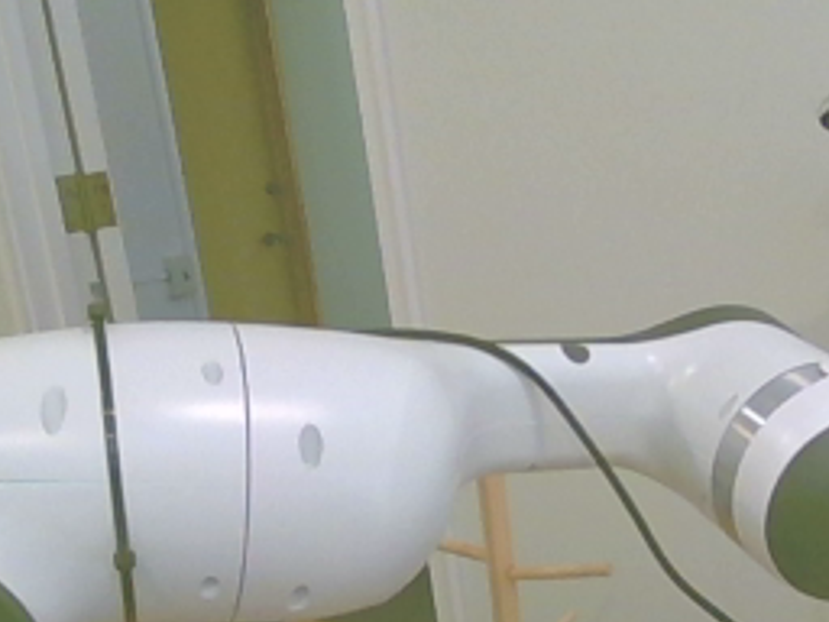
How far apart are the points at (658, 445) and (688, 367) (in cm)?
3.9
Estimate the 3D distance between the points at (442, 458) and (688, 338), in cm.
20.2
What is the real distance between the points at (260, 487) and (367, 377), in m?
0.05
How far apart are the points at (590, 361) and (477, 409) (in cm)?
7.3
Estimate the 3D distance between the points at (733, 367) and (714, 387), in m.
0.01
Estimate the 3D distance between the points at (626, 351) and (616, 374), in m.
0.01
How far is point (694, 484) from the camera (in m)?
0.58
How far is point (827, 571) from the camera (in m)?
0.52
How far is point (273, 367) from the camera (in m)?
0.42
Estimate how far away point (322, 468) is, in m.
0.42
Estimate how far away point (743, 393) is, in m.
0.56
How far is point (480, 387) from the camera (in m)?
0.54
